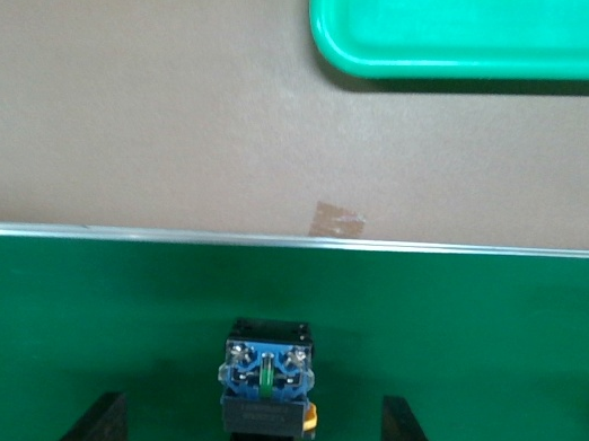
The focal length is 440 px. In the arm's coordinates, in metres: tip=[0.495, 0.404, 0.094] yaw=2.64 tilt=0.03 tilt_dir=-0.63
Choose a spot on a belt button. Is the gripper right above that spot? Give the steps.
Belt button: pixel (265, 387)
Spot straight below the gripper: (258, 406)
Error right in the picture: about 0.004 m
Error up in the picture: about 0.014 m
Picture right, in the arm's axes = (cos(yaw), sin(yaw)) = (cos(2.64), sin(2.64)) = (-0.877, 0.481)
Picture up, in the arm's axes = (-sin(yaw), cos(yaw)) = (-0.481, -0.877)
Move = error right * picture right + error up * picture up = 0.004 * (-0.877, 0.481) + 0.014 * (-0.481, -0.877) = (-0.010, -0.010) m
Target = tip + move = (0.495, 0.404) + (-0.010, -0.010) = (0.485, 0.394) m
Length of the move = sqrt((-0.010)^2 + (-0.010)^2) = 0.014 m
Lined up (within 0.02 m)? 0.014 < 0.02, so yes
